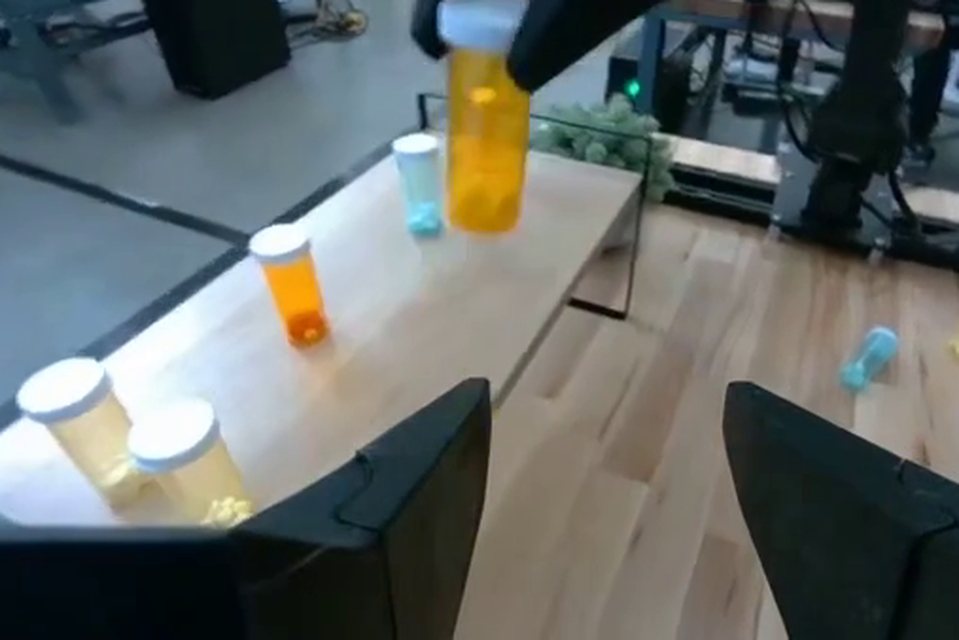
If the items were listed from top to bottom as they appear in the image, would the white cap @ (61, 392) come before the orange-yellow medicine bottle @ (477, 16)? no
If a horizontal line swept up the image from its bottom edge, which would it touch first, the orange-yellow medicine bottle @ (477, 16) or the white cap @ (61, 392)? the white cap
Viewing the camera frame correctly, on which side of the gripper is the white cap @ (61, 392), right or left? left
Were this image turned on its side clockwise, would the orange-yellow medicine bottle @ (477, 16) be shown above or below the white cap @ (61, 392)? below
